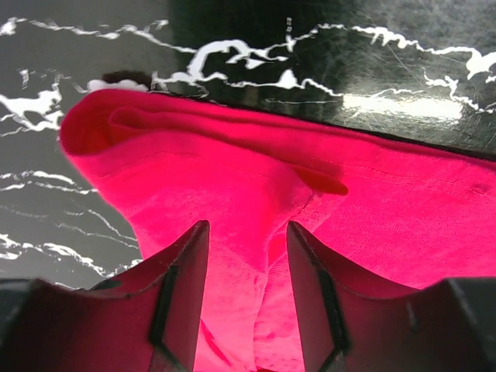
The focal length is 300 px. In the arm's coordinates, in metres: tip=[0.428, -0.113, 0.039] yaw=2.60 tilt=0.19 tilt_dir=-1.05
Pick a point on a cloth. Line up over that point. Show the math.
Cloth: pixel (233, 155)
Spot straight below the gripper: (254, 198)
Gap right in the image ≈ -0.011 m
Gap up in the image ≈ 0.027 m
Image right, in the arm's axes = (cos(yaw), sin(yaw)) = (cos(2.60), sin(2.60)) = (-0.857, 0.516)
Image up, in the arm's axes = (-sin(yaw), cos(yaw)) = (-0.516, -0.857)
Move = gap right × image right + gap up × image up = -0.011 × (-0.857, 0.516) + 0.027 × (-0.516, -0.857) = (-0.005, -0.029) m
Goal = tip + move = (0.428, -0.113) + (-0.005, -0.029) = (0.423, -0.142) m
Distance to move = √((-0.005)² + (-0.029)²) = 0.029 m
Lined up to begin with (within 0.02 m)? 0.029 ≥ 0.02, so no
